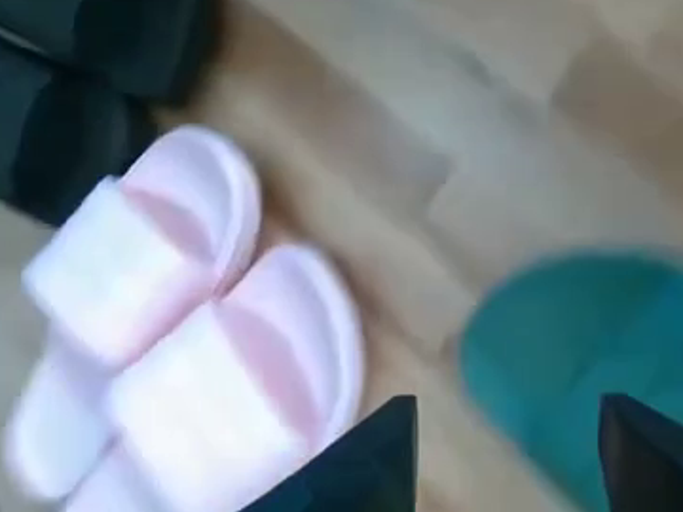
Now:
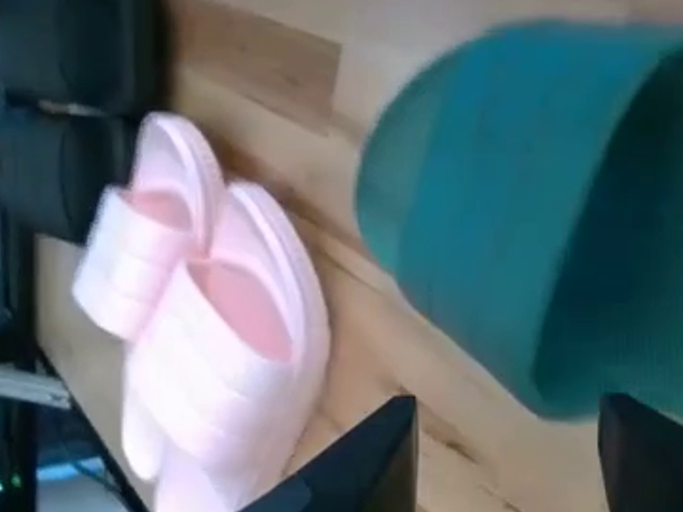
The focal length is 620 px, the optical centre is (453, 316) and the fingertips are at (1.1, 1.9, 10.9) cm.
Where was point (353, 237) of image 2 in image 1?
[418, 342]
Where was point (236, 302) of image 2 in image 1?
[262, 363]
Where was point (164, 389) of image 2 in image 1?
[161, 431]
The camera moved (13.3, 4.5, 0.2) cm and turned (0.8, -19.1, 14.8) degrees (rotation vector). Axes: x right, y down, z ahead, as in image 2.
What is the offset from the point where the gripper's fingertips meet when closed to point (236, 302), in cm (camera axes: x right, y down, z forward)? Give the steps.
Match in image 1: (262, 363)
Lens distortion: small
With the camera's turn undone = (262, 363) rotated by (-0.8, 19.1, -14.8) degrees = (491, 389)
Disparity in x = 491 − 236 = 255 px
Pixels from centre = 491 − 453 = 38 px
Depth = (focal length × move right − pixels from centre × move ahead) / disparity = (620 × 13.3 − 38 × 0.2) / 255 = (8246 − 7.6) / 255 = 8238.4 / 255 = 32.3 cm
Right of the camera = (x − centre x) × depth / focal length = (236 − 453) × 32.3 / 620 = -11.3 cm
Down from the camera = (y − centre y) × depth / focal length = (302 − 316) × 32.3 / 620 = -0.7 cm
From the fingertips = (right, down, depth) − fingertips = (-11.3, -0.7, 32.3) − (1.1, 1.9, 10.9) = (-12.4, -2.6, 21.4) cm
Between the fingers? no
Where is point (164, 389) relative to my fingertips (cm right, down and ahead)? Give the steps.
Match in image 1: (161, 431)
Lens distortion: small
With the camera's turn undone = (161, 431) rotated by (-0.8, 19.1, -14.8) degrees = (420, 470)
Disparity in x = 420 − 164 = 256 px
Pixels from centre = 420 − 453 = -33 px
Depth = (focal length × move right − pixels from centre × move ahead) / disparity = (620 × 13.3 − (-33) × 0.2) / 256 = (8246 − (-6.6)) / 256 = 8252.6 / 256 = 32.2 cm
Right of the camera ≈ -15.2 cm
Down from the camera ≈ 3.9 cm
From the fingertips = (right, down, depth) − fingertips = (-15.2, 3.9, 32.2) − (1.1, 1.9, 10.9) = (-16.3, 2.0, 21.3) cm
Between the fingers? no
